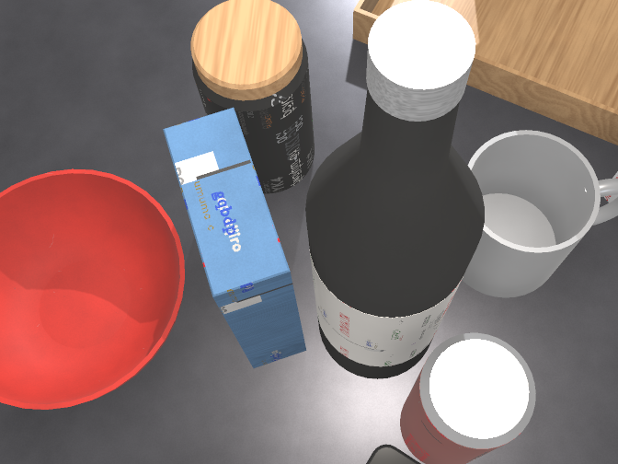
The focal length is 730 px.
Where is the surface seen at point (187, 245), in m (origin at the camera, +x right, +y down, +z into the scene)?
(-0.085, 0.009, 0.510)

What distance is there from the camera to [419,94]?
0.202 metres

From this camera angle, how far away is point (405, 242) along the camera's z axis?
0.276 meters

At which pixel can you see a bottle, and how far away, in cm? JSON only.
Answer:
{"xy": [396, 198], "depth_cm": 26.1}

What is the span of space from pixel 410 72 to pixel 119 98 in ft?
1.307

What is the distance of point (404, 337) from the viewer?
14.55 inches

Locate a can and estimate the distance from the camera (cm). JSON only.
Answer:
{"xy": [467, 400], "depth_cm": 33.1}

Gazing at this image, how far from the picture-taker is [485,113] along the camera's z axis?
0.538m

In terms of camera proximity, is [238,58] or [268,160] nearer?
[238,58]

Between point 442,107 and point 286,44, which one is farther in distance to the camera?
point 286,44

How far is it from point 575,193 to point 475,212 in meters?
0.181

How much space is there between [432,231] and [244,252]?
9.6 cm

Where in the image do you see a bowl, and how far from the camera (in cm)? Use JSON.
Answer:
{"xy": [60, 289], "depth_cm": 49.7}

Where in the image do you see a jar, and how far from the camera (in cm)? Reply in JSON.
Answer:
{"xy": [258, 84], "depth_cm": 39.6}

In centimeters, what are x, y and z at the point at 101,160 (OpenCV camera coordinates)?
(-15.2, -5.2, 53.7)

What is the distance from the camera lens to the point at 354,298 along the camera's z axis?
1.045ft

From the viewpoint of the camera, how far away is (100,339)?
19.03 inches

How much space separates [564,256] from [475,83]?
6.65 inches

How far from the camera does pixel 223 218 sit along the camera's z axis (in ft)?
1.114

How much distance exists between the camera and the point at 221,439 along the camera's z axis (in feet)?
1.510
